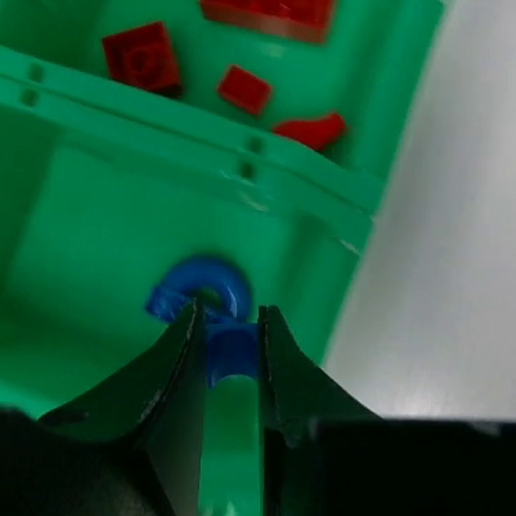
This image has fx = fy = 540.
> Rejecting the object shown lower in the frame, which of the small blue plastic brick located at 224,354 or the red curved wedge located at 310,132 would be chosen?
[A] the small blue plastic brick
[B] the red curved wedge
B
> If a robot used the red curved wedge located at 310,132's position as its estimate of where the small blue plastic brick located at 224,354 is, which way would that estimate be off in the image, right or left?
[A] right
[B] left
A
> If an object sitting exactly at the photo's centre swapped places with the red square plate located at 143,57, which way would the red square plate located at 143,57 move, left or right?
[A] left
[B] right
B
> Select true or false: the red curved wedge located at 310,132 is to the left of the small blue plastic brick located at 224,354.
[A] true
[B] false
B
